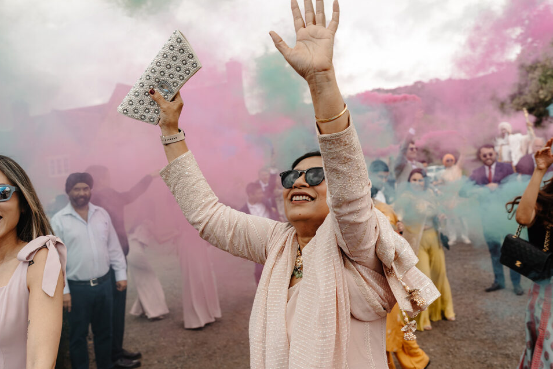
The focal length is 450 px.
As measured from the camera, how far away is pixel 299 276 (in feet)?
5.81

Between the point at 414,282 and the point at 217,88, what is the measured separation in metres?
3.74

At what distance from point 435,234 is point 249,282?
2.35 metres

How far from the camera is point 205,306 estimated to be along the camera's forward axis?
4.95 meters

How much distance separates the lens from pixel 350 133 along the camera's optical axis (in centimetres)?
134

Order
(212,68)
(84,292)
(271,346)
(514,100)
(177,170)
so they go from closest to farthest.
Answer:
1. (271,346)
2. (177,170)
3. (84,292)
4. (212,68)
5. (514,100)

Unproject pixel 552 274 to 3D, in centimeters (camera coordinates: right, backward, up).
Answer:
(168, -276, -54)

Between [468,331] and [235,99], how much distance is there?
3708mm

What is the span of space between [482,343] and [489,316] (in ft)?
2.72

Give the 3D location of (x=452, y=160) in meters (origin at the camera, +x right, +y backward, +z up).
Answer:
(2.50, -6.44, 0.35)

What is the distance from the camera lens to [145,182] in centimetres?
460

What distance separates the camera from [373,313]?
163 centimetres

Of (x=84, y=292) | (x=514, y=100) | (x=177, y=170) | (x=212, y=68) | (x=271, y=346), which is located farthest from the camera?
(x=514, y=100)

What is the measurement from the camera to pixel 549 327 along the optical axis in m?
2.71

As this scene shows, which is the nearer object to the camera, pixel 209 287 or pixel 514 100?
pixel 209 287

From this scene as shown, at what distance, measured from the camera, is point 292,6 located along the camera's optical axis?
154 cm

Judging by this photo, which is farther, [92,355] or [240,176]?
[240,176]

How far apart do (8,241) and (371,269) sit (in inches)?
62.1

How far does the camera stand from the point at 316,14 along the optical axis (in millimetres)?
1483

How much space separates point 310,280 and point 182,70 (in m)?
1.02

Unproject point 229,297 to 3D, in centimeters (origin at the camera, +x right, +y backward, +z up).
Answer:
(-53, -512, -127)

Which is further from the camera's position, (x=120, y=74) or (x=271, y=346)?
(x=120, y=74)

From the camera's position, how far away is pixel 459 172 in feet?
21.0
